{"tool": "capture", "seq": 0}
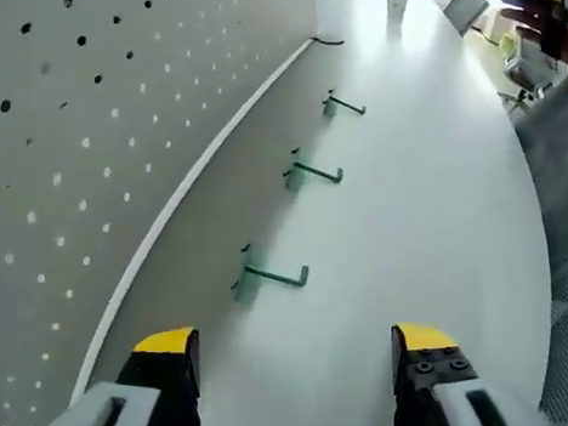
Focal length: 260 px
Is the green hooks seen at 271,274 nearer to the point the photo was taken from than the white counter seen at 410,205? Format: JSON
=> {"value": true}
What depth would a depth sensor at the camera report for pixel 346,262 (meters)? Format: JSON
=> {"value_m": 0.169}
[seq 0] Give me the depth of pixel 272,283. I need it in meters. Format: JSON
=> {"value_m": 0.165}
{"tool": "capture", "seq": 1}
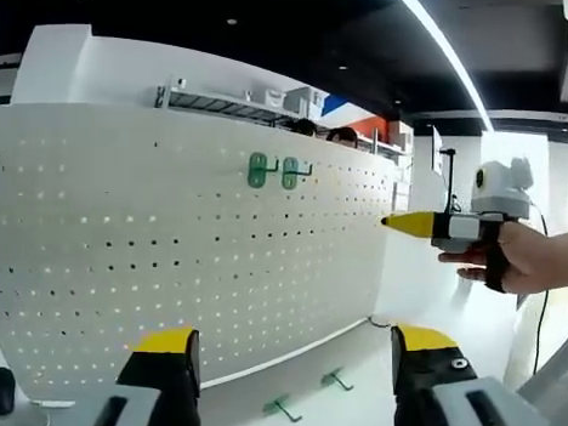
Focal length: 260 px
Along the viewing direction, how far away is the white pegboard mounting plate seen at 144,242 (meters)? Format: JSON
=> {"value_m": 0.244}
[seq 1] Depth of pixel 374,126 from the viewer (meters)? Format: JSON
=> {"value_m": 4.439}
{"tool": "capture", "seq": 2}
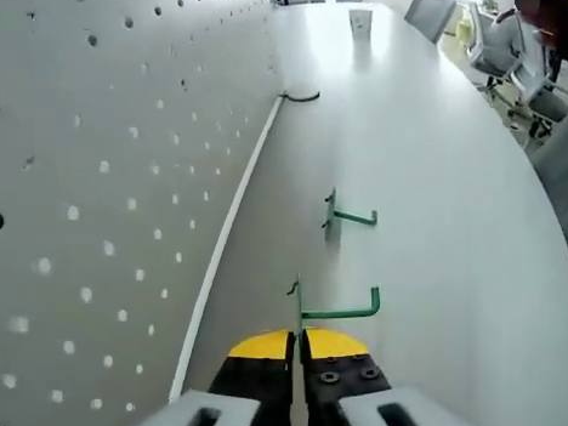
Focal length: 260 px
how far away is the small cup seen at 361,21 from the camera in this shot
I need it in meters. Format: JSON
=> {"value_m": 0.530}
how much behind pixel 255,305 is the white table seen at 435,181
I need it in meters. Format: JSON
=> {"value_m": 0.044}
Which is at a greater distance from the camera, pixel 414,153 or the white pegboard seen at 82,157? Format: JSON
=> {"value": "pixel 414,153"}
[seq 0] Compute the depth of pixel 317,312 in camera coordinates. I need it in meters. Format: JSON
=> {"value_m": 0.152}
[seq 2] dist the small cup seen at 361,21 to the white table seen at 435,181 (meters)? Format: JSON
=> {"value_m": 0.582}
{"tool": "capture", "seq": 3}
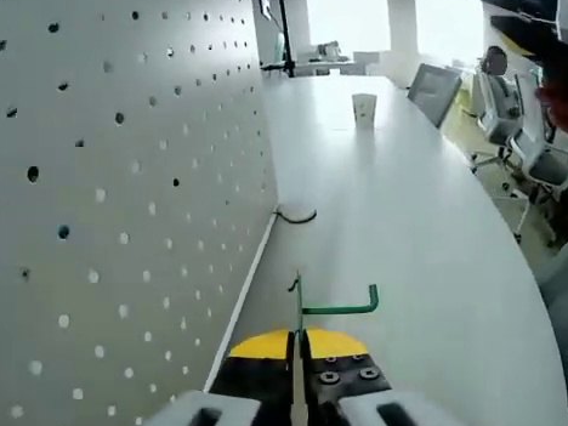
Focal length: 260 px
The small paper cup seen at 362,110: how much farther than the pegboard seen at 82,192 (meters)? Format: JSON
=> {"value_m": 0.533}
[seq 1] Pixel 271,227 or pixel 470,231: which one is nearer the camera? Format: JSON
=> {"value": "pixel 470,231"}
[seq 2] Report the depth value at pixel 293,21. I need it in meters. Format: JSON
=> {"value_m": 0.835}
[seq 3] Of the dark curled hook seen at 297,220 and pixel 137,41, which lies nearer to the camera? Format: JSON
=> {"value": "pixel 137,41"}
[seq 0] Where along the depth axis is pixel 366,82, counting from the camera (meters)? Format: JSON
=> {"value_m": 0.298}
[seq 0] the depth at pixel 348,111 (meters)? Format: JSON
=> {"value_m": 0.260}
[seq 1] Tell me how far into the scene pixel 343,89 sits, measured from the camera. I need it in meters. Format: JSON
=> {"value_m": 3.637}
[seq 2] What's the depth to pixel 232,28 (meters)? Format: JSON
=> {"value_m": 0.186}
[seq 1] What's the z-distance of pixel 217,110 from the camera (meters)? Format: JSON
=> {"value_m": 2.598}
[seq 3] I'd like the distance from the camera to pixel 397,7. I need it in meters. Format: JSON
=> {"value_m": 3.533}
